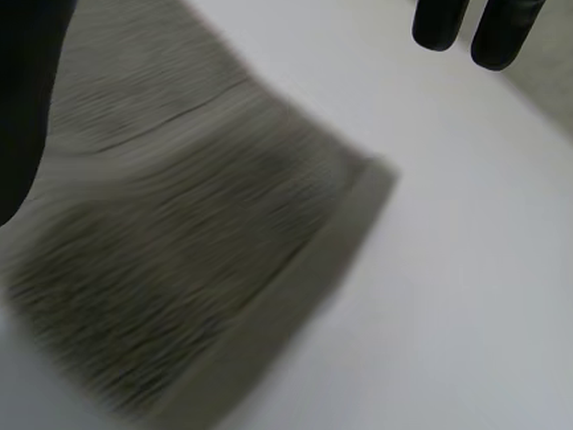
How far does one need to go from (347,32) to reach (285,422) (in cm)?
34.5

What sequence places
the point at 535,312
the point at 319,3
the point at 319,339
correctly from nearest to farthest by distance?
the point at 319,339, the point at 535,312, the point at 319,3

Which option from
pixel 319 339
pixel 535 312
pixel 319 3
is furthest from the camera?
pixel 319 3

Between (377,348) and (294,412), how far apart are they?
5.6 centimetres

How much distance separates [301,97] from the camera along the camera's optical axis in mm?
340

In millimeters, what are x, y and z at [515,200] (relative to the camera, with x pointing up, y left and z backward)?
(12, -179, -409)

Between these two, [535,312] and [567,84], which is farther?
[567,84]

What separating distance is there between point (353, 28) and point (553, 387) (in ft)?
1.05

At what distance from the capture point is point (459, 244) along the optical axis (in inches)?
12.81

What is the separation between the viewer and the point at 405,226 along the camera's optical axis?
305 millimetres

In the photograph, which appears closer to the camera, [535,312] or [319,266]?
[319,266]

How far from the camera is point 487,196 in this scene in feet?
1.27

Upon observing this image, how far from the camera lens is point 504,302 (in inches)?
12.36

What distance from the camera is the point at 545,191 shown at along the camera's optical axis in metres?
0.46

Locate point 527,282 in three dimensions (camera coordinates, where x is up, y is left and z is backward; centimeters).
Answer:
(-4.3, -15.6, -34.3)

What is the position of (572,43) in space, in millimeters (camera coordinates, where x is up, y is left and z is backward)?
(188, -312, -554)

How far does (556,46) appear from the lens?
1.848ft

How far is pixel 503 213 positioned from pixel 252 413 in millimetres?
267

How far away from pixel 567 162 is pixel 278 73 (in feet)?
1.18

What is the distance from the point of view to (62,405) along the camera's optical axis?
0.538ft

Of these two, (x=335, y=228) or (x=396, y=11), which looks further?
(x=396, y=11)

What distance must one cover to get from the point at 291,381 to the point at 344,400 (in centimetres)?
2.4

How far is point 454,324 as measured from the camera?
10.90 inches
